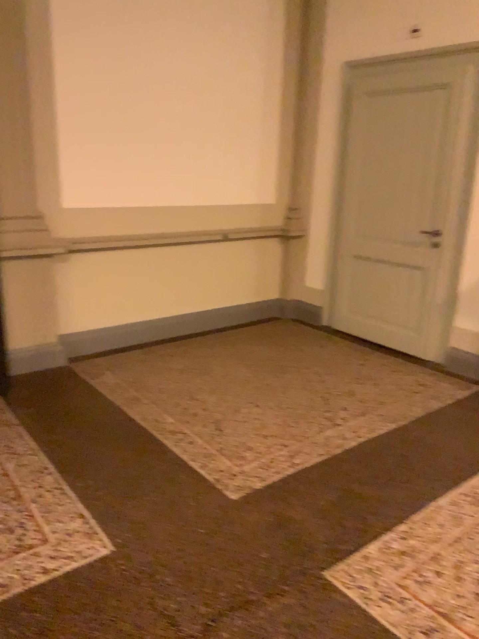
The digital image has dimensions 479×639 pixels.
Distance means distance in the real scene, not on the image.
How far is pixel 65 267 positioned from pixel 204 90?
184 cm

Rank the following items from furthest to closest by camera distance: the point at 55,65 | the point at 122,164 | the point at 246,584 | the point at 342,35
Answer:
the point at 342,35 > the point at 122,164 > the point at 55,65 > the point at 246,584

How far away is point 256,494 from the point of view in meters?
2.42

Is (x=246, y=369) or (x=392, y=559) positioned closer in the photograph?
(x=392, y=559)

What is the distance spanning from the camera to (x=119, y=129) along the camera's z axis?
3977 mm

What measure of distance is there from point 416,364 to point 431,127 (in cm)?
175

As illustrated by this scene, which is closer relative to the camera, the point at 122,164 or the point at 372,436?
the point at 372,436

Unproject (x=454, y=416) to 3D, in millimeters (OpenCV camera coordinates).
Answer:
(1313, 636, 3238)

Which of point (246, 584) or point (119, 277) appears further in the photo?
point (119, 277)

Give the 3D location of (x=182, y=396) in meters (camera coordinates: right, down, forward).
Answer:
(-0.36, 0.54, 3.41)

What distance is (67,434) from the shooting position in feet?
9.45

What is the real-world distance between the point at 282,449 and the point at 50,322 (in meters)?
2.07

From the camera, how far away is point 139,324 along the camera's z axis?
4469 mm

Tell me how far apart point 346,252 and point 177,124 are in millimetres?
1766

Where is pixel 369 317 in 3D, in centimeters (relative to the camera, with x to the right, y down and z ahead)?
(111, 4, 450)

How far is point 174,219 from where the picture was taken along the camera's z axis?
4.45 m

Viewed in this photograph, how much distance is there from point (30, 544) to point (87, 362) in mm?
2024

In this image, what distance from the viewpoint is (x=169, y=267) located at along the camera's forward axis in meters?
4.55

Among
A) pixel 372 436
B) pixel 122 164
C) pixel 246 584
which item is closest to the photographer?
pixel 246 584

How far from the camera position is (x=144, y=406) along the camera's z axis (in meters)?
3.26

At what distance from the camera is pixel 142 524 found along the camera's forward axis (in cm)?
218

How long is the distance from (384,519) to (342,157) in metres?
3.12

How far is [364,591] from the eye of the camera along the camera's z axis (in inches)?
74.0
